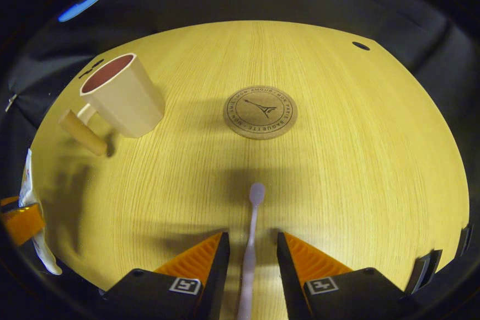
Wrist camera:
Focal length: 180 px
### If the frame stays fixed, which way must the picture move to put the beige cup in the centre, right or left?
right

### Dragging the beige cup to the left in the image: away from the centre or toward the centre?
away from the centre

